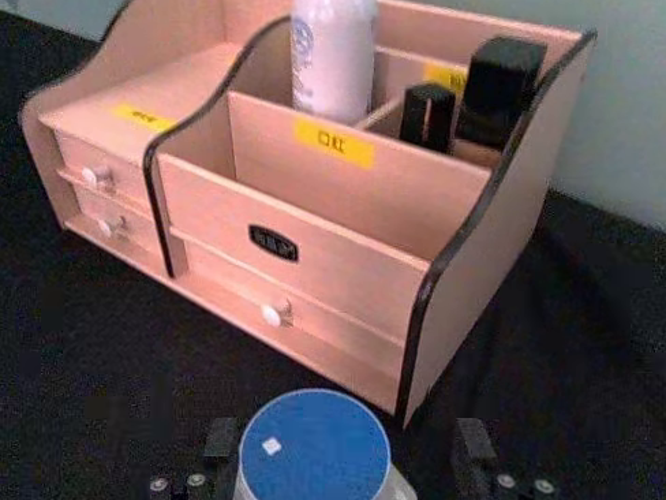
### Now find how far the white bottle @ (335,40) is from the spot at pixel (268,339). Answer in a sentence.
Measured in 3D, the distance from the spot at pixel (268,339) to the white bottle @ (335,40) is 15.9 centimetres.

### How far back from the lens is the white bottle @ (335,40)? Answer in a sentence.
The z-distance from the camera to the white bottle @ (335,40) is 26.7 centimetres.

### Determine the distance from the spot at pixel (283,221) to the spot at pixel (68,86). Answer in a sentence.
The direct distance between the spot at pixel (283,221) and the spot at pixel (68,86) works out to 19.6 centimetres.

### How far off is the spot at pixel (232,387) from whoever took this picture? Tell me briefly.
The spot at pixel (232,387) sits 27.6 centimetres from the camera.

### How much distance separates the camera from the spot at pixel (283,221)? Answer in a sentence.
From the lens, the spot at pixel (283,221) is about 24.9 centimetres away.

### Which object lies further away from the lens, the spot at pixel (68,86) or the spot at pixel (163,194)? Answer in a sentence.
Ranking the spot at pixel (68,86) and the spot at pixel (163,194) by depth, the farther comes out as the spot at pixel (68,86).

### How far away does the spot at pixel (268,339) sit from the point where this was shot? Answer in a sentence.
The distance from the camera to the spot at pixel (268,339) is 29.4 centimetres.

